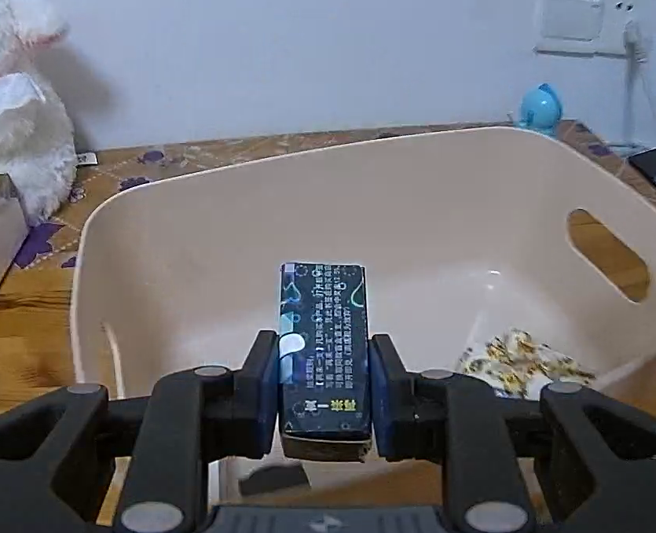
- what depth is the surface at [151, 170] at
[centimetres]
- Around 55.8 cm.
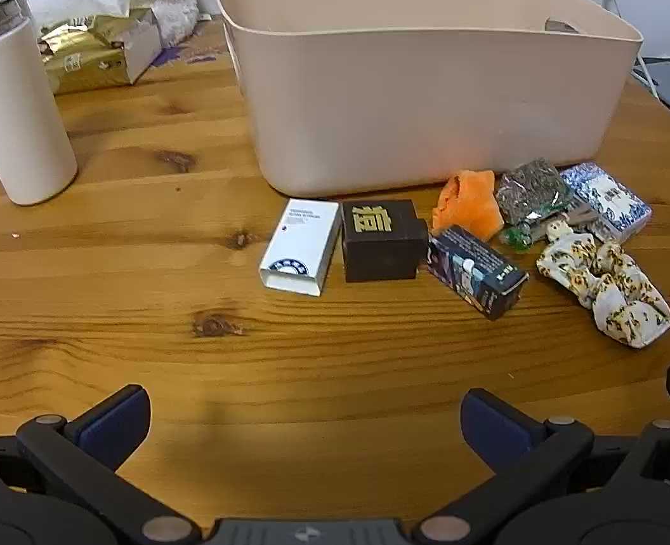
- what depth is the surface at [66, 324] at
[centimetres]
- Around 24.0 cm.
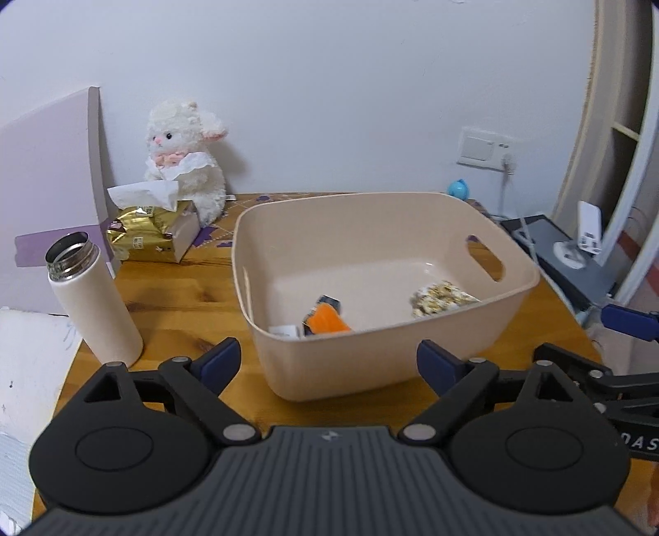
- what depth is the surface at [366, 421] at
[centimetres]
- Around 26.9 cm.
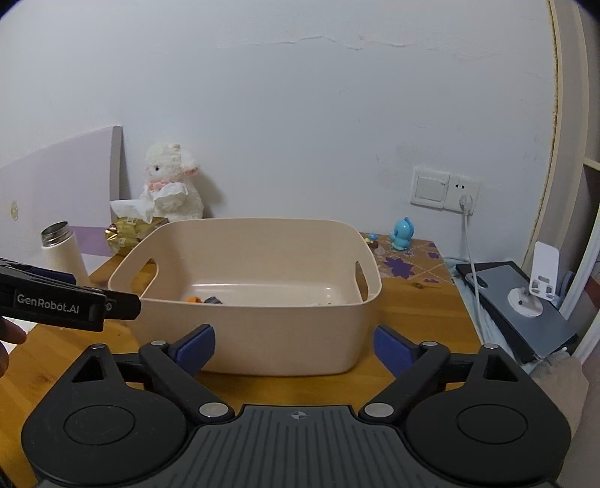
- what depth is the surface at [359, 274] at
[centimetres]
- Around 38.3 cm.
